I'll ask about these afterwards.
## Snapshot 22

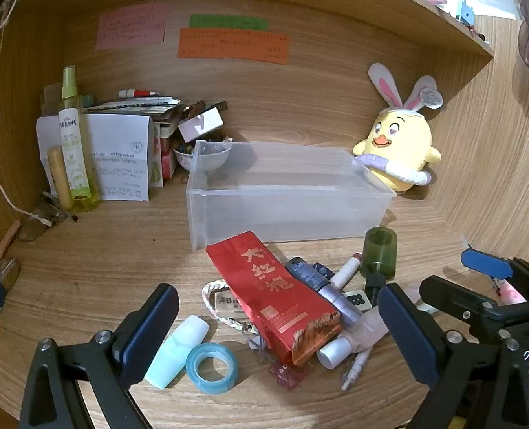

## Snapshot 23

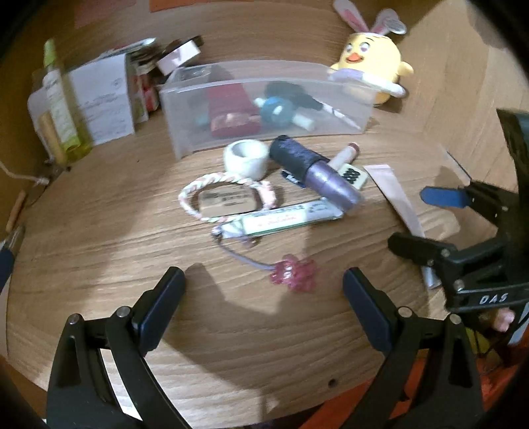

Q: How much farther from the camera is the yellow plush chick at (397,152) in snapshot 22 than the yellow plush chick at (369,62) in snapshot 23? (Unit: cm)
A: 11.7 centimetres
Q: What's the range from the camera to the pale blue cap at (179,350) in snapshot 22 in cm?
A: approx. 15.7 centimetres
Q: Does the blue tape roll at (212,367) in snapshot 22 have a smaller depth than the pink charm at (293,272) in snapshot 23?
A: nope
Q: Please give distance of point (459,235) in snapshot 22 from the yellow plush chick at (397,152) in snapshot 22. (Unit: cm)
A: approx. 20.5 centimetres
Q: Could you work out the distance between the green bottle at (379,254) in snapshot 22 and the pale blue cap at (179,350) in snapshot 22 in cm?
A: approx. 21.5 centimetres
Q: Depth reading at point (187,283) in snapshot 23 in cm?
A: approx. 11.6 centimetres
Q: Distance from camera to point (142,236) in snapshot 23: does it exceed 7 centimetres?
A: yep
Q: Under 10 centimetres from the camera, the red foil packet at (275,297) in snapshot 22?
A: nope
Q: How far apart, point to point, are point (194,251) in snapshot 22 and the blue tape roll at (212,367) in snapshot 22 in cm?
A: approx. 14.2 centimetres
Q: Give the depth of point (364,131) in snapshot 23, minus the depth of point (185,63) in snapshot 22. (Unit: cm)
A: -10.5 centimetres
